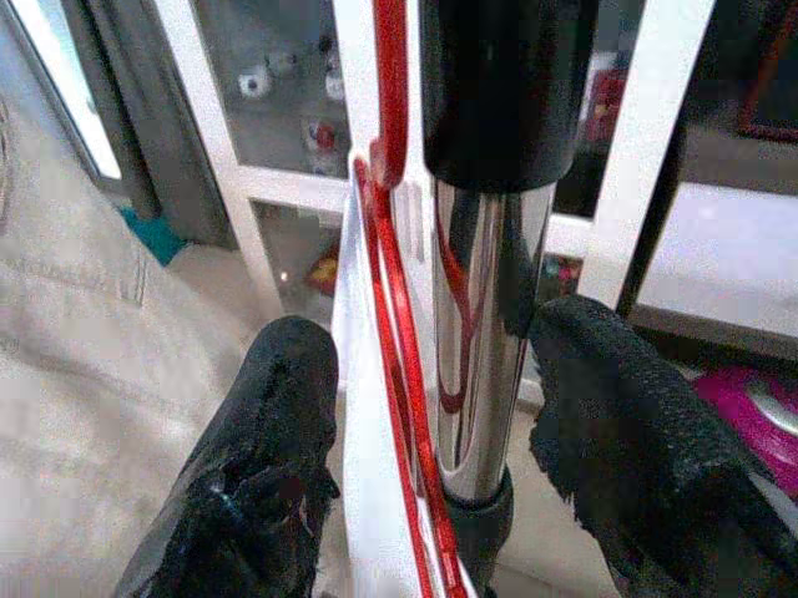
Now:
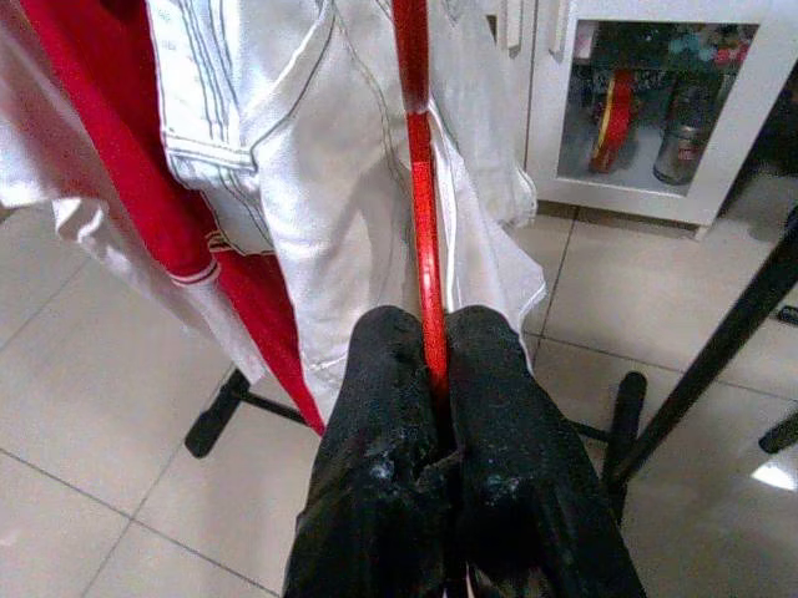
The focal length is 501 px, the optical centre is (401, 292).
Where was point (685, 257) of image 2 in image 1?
hidden
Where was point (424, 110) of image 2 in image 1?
moved
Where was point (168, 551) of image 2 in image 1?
out of view
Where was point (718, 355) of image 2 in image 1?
out of view
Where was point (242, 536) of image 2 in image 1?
out of view
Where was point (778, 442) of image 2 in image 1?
out of view
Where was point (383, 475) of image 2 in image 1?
on the gripper
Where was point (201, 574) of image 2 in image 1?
out of view
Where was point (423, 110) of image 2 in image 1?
moved
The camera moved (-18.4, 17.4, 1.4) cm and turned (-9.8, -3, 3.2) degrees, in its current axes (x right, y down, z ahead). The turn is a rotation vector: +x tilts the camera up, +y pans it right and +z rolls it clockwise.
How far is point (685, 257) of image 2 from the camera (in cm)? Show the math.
Same point in image 1: hidden, so can't triangulate
Depth ~ 94.7 cm
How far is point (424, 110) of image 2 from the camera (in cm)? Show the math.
Same point in image 1: it moved, so can't triangulate
Depth ~ 8.1 cm
